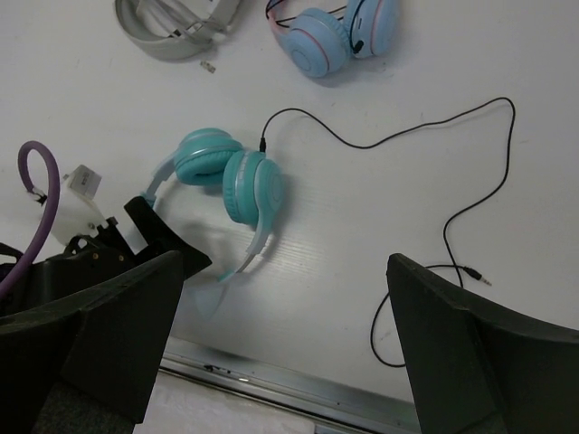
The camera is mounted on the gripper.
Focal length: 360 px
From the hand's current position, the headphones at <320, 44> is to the right.
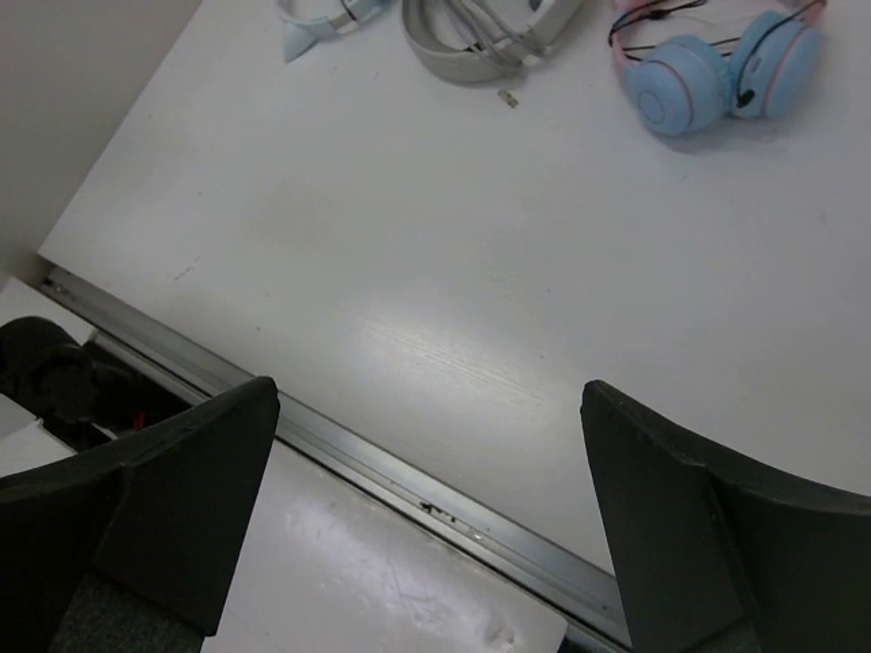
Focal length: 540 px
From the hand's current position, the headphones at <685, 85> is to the right.
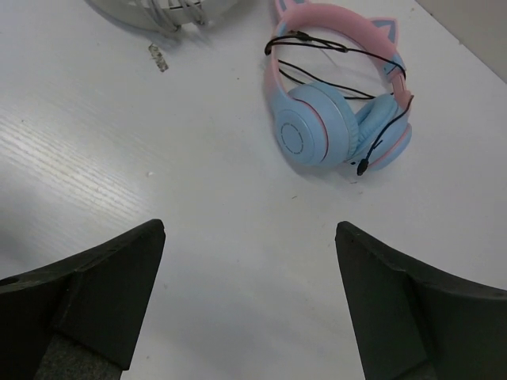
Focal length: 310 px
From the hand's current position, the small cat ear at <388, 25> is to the right.
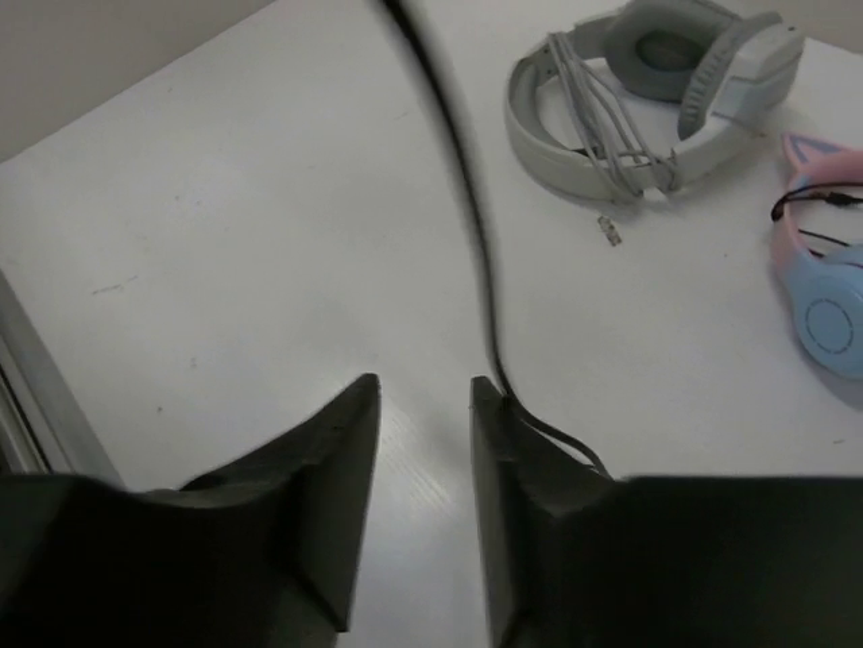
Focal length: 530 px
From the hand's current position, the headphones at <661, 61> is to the right.
